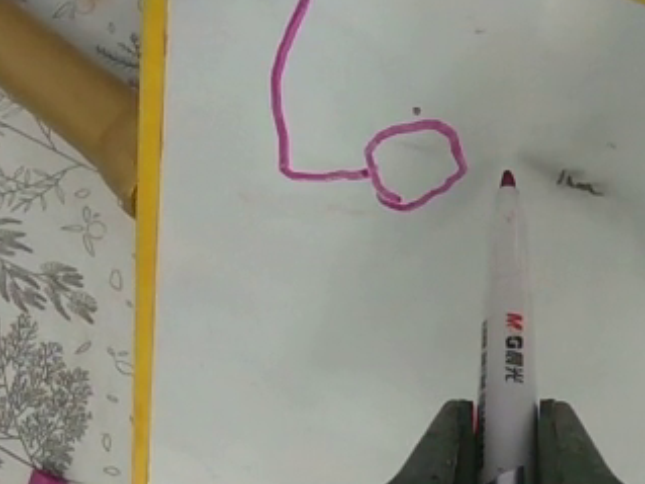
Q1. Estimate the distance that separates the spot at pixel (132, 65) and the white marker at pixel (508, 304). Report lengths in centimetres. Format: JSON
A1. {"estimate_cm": 30.8}

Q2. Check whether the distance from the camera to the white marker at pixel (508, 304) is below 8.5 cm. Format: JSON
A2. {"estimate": false}

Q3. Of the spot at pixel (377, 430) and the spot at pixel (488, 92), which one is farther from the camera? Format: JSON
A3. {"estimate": "spot at pixel (377, 430)"}

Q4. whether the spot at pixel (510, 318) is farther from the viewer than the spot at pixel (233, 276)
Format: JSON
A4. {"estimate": false}

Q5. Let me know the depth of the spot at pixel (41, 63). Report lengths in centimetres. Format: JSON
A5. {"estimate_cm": 39.6}

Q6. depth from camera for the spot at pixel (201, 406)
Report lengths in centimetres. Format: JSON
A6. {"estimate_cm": 29.3}

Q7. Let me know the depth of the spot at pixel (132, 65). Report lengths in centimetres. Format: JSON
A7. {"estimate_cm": 42.5}

